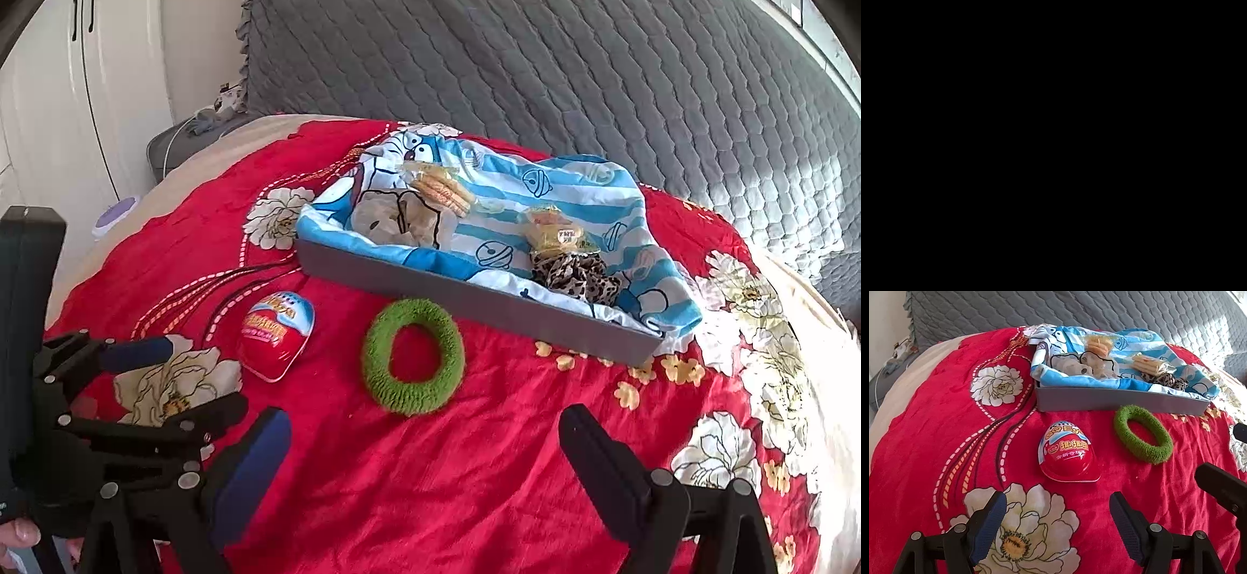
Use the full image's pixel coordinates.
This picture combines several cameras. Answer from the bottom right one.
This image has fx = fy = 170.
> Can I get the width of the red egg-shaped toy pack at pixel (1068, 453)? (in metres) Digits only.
0.054
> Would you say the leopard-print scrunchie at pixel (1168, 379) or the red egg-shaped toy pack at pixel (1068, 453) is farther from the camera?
leopard-print scrunchie
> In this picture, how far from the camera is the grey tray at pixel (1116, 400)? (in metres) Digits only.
0.203
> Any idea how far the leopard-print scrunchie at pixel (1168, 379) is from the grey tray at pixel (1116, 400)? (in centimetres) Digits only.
11.6
